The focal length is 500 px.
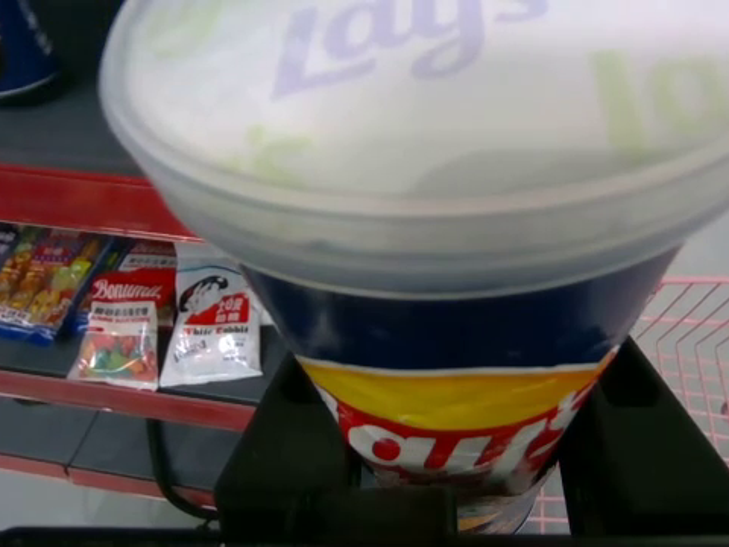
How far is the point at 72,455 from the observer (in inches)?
43.13

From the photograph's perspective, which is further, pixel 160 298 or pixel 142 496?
pixel 142 496

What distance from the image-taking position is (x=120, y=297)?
743 mm

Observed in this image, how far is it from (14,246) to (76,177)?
630mm

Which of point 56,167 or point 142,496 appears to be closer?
point 56,167

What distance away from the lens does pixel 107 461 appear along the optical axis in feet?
3.544

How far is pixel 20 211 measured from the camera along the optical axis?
0.345 m

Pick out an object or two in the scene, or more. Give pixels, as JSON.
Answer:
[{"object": "translucent lid", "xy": [465, 190]}]

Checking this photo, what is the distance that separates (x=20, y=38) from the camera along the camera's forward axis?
13.80 inches

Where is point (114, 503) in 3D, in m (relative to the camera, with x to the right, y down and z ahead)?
(-0.525, 0.488, 1.099)

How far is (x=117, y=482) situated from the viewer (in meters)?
1.074

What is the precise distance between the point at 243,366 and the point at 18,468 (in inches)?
30.22

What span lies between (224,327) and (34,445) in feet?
2.342

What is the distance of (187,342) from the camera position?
704mm

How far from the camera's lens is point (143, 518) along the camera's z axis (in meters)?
1.075

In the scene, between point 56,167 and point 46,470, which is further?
point 46,470

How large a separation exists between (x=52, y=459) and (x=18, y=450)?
0.265 ft

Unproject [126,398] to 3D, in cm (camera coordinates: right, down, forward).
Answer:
(-32.8, 17.5, 72.0)
